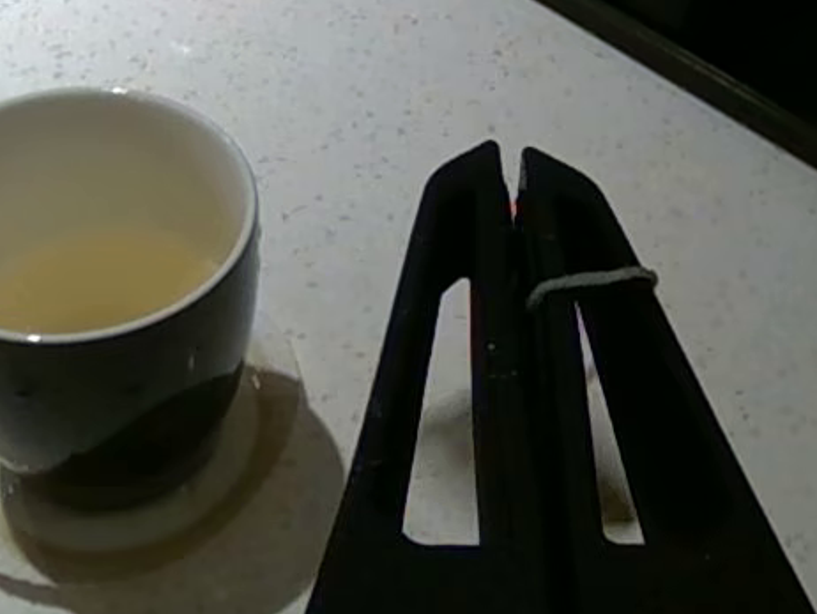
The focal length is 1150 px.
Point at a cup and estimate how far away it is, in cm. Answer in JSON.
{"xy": [83, 165], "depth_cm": 32.4}
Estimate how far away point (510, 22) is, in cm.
51.8
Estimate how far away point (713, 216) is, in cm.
44.6
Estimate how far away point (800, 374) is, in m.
0.397
